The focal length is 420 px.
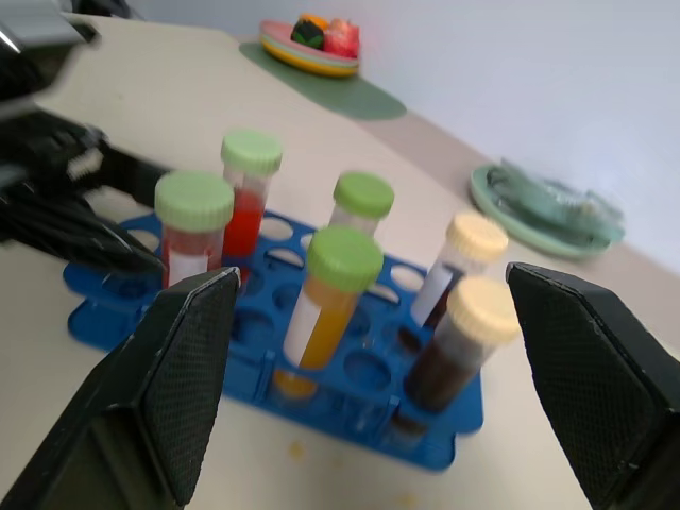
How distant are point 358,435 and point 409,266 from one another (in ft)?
0.445

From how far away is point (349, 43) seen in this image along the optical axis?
0.776m

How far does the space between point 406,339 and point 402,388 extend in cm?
4.2

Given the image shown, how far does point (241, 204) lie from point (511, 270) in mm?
180

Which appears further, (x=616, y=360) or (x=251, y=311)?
(x=251, y=311)

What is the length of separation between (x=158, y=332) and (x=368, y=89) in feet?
2.691

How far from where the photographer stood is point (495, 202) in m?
0.537

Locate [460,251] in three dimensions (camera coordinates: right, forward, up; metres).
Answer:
(0.072, 0.242, 0.001)

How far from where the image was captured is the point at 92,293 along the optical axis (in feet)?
0.684

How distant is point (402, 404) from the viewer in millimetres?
224

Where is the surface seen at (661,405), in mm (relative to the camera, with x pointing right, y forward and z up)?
(45, 58, -21)

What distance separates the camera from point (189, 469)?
72 mm

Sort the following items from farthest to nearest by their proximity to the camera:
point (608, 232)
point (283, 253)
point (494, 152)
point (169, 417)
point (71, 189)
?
point (494, 152) → point (608, 232) → point (283, 253) → point (71, 189) → point (169, 417)

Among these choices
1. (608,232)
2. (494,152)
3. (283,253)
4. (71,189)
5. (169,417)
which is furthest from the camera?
(494,152)

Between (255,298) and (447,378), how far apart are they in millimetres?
117

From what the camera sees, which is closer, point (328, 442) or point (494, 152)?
point (328, 442)

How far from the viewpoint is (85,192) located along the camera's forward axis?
247 millimetres

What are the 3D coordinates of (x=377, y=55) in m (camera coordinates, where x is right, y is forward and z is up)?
(0.077, 0.770, 0.364)

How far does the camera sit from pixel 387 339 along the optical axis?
0.854 feet

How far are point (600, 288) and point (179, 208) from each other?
15.8cm

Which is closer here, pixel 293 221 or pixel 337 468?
pixel 337 468

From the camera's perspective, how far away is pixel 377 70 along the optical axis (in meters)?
0.779

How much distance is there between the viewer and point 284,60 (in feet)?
2.493
